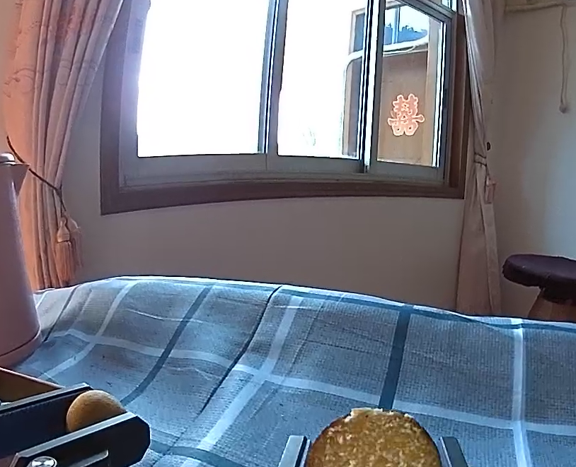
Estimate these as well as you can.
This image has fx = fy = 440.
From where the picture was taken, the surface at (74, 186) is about 111 centimetres away.
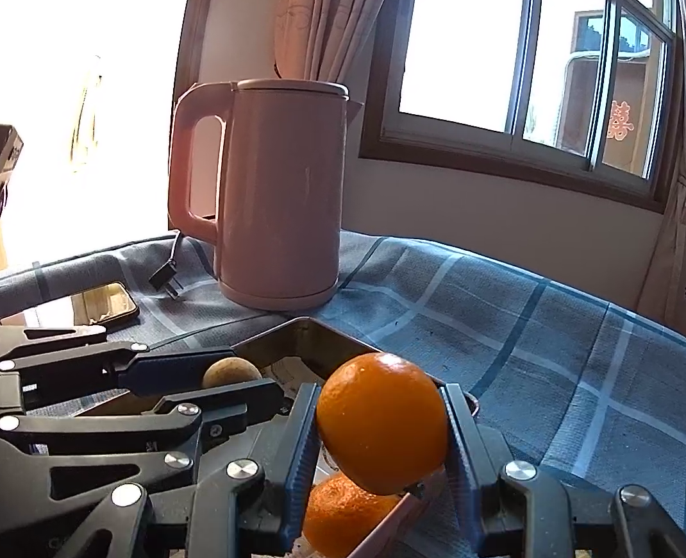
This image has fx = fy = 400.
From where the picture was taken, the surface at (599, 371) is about 30 centimetres away.
